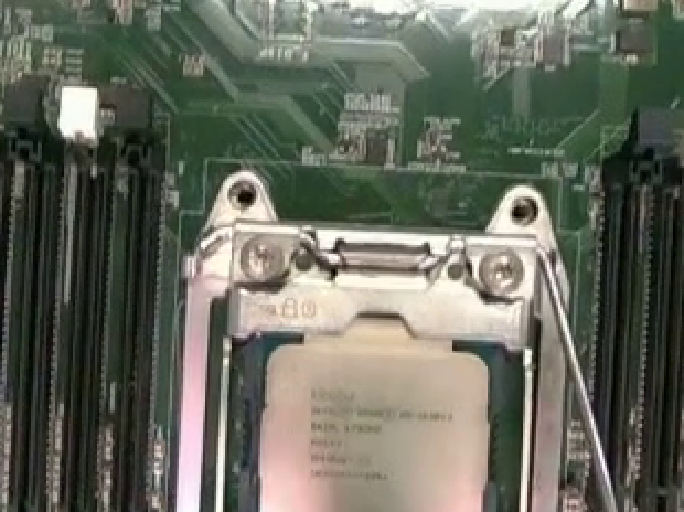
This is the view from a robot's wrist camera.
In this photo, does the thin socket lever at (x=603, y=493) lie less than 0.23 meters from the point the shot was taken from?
Yep

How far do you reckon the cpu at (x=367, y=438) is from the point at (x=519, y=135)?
0.068 meters

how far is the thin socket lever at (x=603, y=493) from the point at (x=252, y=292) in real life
0.081 meters

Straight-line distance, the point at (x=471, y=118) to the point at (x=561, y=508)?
0.081 meters

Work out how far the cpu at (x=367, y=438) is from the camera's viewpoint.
0.168 meters

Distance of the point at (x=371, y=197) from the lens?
0.177 meters

